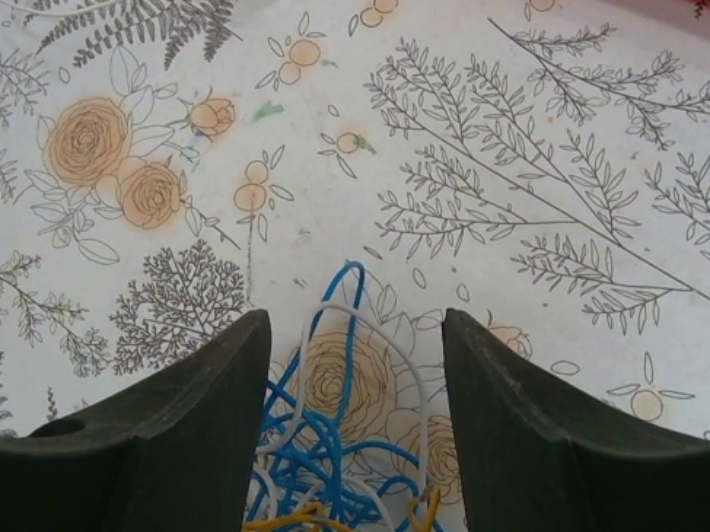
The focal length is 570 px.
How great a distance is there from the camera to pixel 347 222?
20.5 centimetres

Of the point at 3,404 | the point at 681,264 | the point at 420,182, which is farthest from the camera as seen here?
the point at 3,404

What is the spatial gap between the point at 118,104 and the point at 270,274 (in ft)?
0.34

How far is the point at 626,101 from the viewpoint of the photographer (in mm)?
190

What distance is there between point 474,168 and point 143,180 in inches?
5.09

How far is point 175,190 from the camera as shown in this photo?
0.733ft

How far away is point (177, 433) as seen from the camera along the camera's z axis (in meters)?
0.08

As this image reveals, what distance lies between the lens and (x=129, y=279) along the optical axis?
0.22 metres

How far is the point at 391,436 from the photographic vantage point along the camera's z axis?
18.8 centimetres

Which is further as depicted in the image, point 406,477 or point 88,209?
point 88,209

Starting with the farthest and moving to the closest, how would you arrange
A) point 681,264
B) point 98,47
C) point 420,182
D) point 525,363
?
1. point 98,47
2. point 420,182
3. point 681,264
4. point 525,363

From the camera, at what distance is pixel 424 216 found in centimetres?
19.9

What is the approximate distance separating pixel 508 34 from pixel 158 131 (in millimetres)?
141

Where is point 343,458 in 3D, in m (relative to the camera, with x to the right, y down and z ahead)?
(-0.004, 0.063, 0.190)

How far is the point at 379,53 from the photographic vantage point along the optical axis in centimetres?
21.4

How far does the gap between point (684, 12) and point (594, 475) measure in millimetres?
196

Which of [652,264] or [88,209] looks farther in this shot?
[88,209]

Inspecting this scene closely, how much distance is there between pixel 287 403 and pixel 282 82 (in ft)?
0.40

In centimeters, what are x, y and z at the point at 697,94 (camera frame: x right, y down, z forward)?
(11.4, -5.7, 18.6)

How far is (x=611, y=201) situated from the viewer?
0.609ft

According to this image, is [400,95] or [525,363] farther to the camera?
[400,95]

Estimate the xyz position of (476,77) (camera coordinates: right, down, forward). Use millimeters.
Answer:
(44, -68, 204)

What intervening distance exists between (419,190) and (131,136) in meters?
0.12
